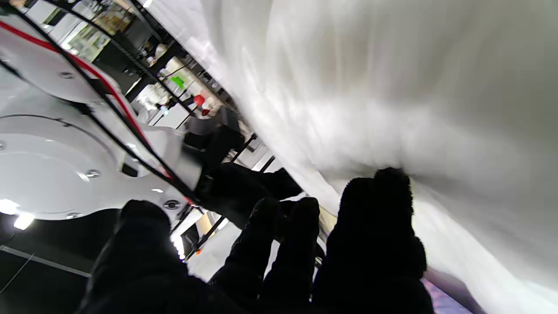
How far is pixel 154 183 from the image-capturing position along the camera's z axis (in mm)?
198

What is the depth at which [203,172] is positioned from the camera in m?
0.215

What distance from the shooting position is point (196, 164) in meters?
0.208

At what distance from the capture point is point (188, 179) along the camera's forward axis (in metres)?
0.205

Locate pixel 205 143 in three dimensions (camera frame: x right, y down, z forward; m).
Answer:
(-0.058, -0.019, 0.203)

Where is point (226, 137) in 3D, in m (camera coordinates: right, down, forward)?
(-0.040, -0.024, 0.199)

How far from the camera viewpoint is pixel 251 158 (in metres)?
1.399

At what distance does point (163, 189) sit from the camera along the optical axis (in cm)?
20.2

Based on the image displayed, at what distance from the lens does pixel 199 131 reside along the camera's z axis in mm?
203

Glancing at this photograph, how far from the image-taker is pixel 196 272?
955 millimetres

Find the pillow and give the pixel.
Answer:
[392, 87]
